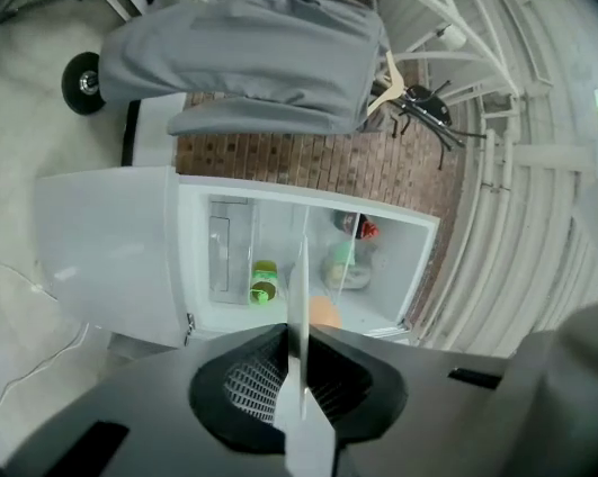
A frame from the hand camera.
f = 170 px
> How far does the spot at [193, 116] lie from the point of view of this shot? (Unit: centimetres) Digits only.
38.3
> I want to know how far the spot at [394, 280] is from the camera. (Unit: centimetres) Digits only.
65.1
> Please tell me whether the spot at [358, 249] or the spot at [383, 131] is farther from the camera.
spot at [358, 249]
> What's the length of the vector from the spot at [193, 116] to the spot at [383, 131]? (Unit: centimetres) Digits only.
65.0
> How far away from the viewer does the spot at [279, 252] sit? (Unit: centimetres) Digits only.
88.5
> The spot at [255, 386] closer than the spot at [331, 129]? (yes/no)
yes
